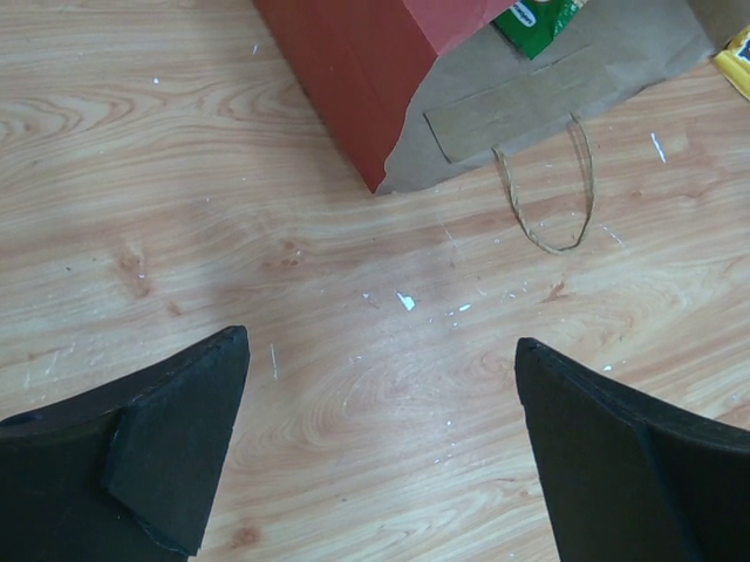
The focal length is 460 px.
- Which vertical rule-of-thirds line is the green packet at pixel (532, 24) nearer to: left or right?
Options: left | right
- right
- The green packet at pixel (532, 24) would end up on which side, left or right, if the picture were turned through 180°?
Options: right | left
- left
